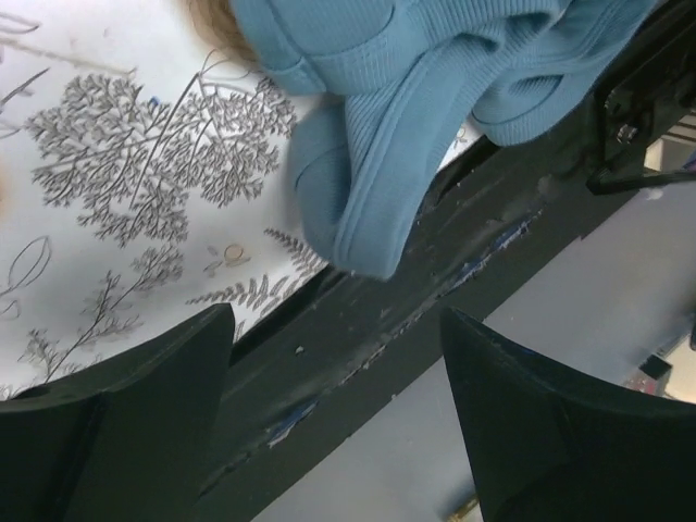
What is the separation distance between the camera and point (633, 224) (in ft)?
1.136

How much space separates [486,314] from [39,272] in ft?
0.852

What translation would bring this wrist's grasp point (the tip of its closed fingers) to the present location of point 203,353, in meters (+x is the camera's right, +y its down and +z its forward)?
(-0.036, 0.007, -0.031)

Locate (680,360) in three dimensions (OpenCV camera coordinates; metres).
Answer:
(0.490, 0.137, 0.606)

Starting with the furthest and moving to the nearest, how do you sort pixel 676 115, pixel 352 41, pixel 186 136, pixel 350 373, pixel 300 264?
pixel 676 115, pixel 350 373, pixel 300 264, pixel 186 136, pixel 352 41

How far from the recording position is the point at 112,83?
125 mm

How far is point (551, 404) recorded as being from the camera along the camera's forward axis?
0.071 metres

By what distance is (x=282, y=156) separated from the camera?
16.3 cm

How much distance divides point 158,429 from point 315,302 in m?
0.126

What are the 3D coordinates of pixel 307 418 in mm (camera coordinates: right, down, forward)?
(-19, 91, 254)

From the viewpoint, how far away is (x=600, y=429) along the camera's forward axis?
2.26 inches

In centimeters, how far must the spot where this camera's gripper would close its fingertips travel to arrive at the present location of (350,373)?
11.4

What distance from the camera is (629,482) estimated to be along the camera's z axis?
0.056m

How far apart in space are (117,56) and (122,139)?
2.4 cm

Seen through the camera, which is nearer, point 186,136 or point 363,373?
point 186,136

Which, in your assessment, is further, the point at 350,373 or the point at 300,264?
the point at 350,373

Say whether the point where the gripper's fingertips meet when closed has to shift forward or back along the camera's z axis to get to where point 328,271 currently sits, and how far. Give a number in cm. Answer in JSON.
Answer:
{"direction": "forward", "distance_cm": 5.8}

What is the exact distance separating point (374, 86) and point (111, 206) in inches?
3.72

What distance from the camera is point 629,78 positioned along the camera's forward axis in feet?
0.781

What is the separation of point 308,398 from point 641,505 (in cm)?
20.4

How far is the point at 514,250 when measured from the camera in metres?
0.276

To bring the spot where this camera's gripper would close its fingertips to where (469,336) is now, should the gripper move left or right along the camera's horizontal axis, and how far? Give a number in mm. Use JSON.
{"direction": "right", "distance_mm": 37}

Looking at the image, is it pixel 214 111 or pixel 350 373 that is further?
pixel 350 373

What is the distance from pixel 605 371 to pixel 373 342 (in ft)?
1.328

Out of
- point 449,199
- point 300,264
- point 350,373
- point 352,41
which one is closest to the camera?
point 352,41

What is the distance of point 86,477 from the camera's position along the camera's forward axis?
6.6cm

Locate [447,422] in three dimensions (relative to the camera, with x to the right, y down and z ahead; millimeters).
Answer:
(90, 132, 355)
